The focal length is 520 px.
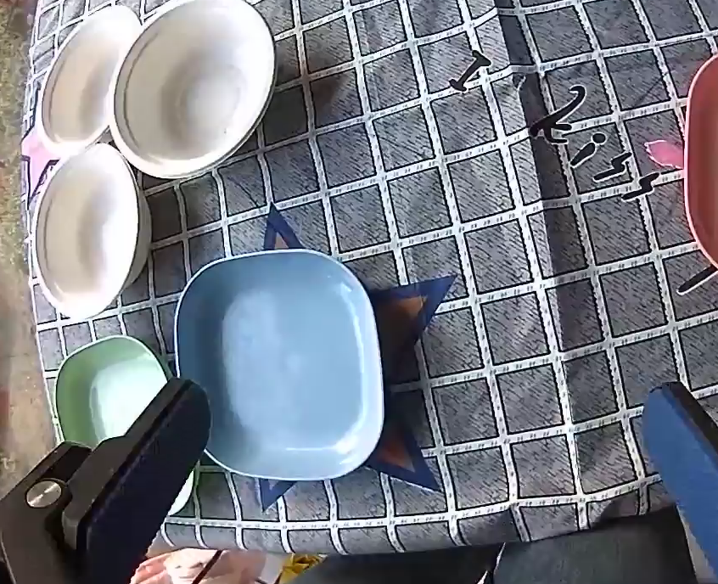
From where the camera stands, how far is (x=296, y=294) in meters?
0.39

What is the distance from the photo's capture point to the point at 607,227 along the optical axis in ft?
1.06

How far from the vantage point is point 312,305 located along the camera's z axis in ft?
1.26

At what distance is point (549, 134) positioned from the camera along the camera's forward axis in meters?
0.33

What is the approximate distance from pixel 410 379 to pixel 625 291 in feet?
0.53

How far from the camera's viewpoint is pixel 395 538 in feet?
1.23

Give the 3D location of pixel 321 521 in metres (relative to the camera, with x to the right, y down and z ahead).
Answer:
(-0.034, 0.184, 0.392)

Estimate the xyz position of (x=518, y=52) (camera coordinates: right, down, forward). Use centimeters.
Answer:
(11.4, -17.3, 33.9)

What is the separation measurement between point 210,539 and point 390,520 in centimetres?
17.2

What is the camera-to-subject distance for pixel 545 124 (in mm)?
334

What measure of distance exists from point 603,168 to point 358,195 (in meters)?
0.18

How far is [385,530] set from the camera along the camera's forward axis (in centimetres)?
37.8

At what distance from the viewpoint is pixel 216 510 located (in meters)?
0.42

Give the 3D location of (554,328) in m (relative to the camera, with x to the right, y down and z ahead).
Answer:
(0.130, 0.027, 0.335)

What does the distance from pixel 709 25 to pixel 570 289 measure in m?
0.24

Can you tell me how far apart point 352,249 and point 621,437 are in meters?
0.23

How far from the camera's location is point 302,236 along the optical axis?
39.6 centimetres
